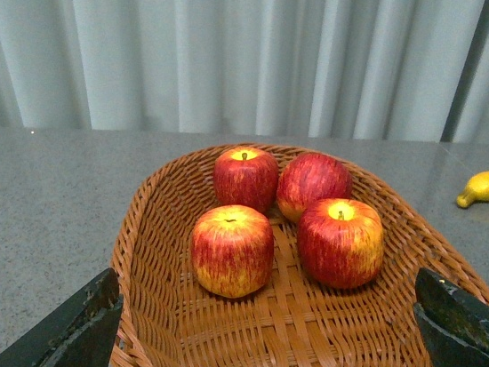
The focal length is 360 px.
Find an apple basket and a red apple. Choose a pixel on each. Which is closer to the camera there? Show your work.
Apple basket: at (301, 342), depth ≈ 24.7 cm
Red apple: at (315, 176), depth ≈ 32.0 cm
Comparison: 24.7 < 32.0
Closer: apple basket
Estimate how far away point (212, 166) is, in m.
0.40
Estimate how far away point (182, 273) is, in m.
0.31
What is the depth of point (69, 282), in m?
0.31
